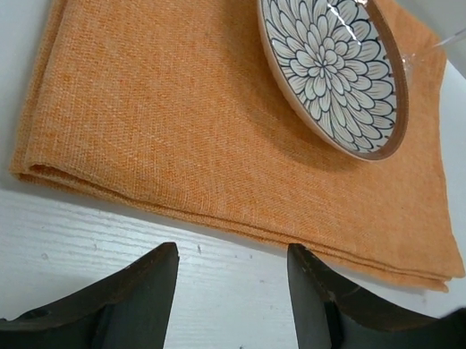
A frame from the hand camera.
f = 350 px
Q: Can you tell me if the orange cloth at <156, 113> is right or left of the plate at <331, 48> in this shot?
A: left
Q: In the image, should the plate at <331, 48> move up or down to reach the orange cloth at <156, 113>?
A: down
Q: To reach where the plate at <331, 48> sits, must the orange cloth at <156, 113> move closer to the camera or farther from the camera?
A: farther
